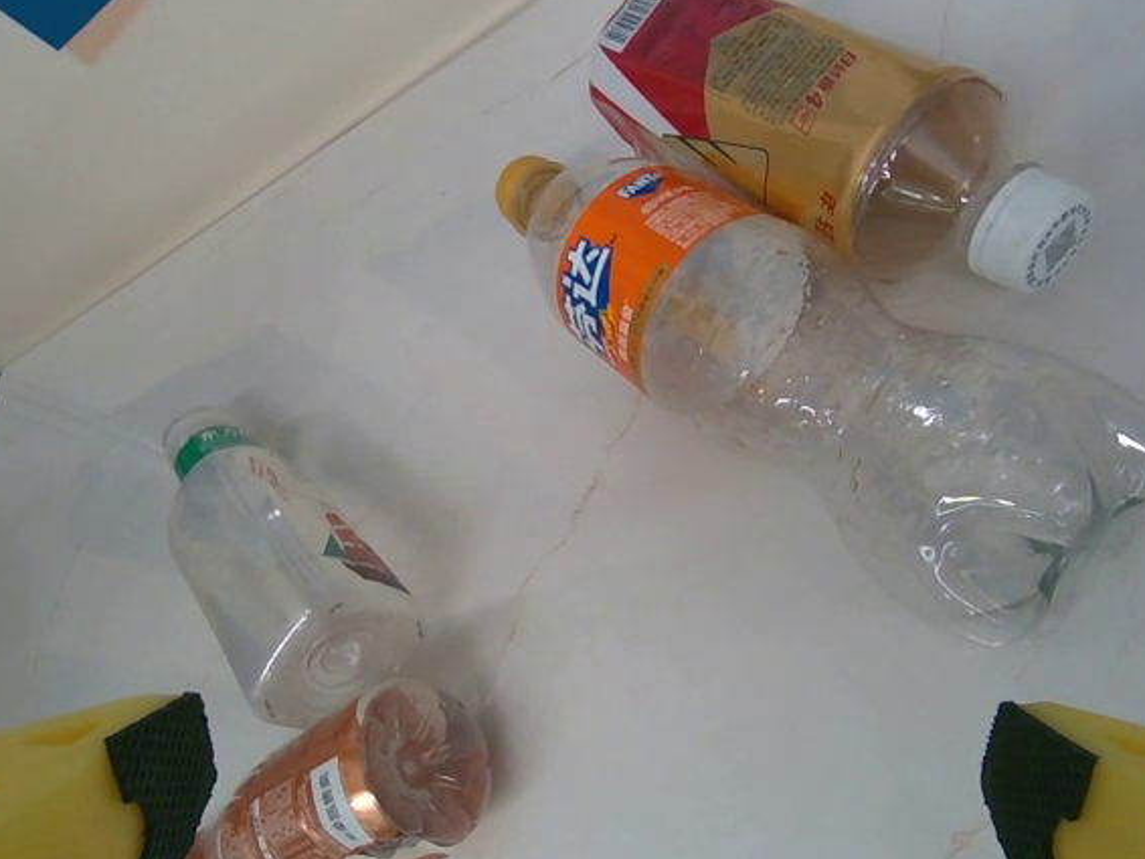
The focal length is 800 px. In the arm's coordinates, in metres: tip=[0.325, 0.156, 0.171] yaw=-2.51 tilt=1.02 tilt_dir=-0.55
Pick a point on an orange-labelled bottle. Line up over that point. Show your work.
Orange-labelled bottle: pixel (753, 316)
Going straight down, the gripper lands at: (899, 790)
Gap right in the image: about -0.007 m
Gap up in the image: about 0.116 m
Image right, in the arm's axes = (cos(yaw), sin(yaw)) = (cos(-2.51), sin(-2.51)) = (-0.807, -0.590)
Image up, in the arm's axes = (-sin(yaw), cos(yaw)) = (0.590, -0.807)
Move = gap right * image right + gap up * image up = -0.007 * (-0.807, -0.590) + 0.116 * (0.590, -0.807) = (0.074, -0.089) m
New position = tip + move = (0.325, 0.156) + (0.074, -0.089) = (0.399, 0.067) m
Length of the move = sqrt(0.074^2 + (-0.089)^2) = 0.116 m
Lined up before the move (within 0.02 m)? 0.116 >= 0.02, so no
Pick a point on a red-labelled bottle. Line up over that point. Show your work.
Red-labelled bottle: pixel (794, 93)
Going straight down, the gripper lands at: (899, 790)
Gap right in the image: about 0.013 m (as if seen from straight overhead; perspective puts the point's pixel left of the landing spot)
Gap up in the image: about 0.190 m
Image right, in the arm's axes = (cos(yaw), sin(yaw)) = (cos(-2.51), sin(-2.51)) = (-0.807, -0.590)
Image up, in the arm's axes = (-sin(yaw), cos(yaw)) = (0.590, -0.807)
Move = gap right * image right + gap up * image up = 0.013 * (-0.807, -0.590) + 0.190 * (0.590, -0.807) = (0.102, -0.161) m
New position = tip + move = (0.325, 0.156) + (0.102, -0.161) = (0.427, -0.005) m
Length of the move = sqrt(0.102^2 + (-0.161)^2) = 0.191 m
Lined up before the move (within 0.02 m)? 0.191 >= 0.02, so no
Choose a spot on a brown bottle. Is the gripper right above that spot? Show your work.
Brown bottle: pixel (338, 801)
Going straight down, the gripper lands at: (899, 790)
Gap right in the image: about -0.148 m
Gap up in the image: about -0.003 m
Image right, in the arm's axes = (cos(yaw), sin(yaw)) = (cos(-2.51), sin(-2.51)) = (-0.807, -0.590)
Image up, in the arm's axes = (-sin(yaw), cos(yaw)) = (0.590, -0.807)
Move = gap right * image right + gap up * image up = -0.148 * (-0.807, -0.590) + (-0.003) * (0.590, -0.807) = (0.118, 0.090) m
New position = tip + move = (0.325, 0.156) + (0.118, 0.090) = (0.443, 0.246) m
Length of the move = sqrt(0.118^2 + 0.090^2) = 0.148 m
Lined up (within 0.02 m)? 0.148 >= 0.02, so no
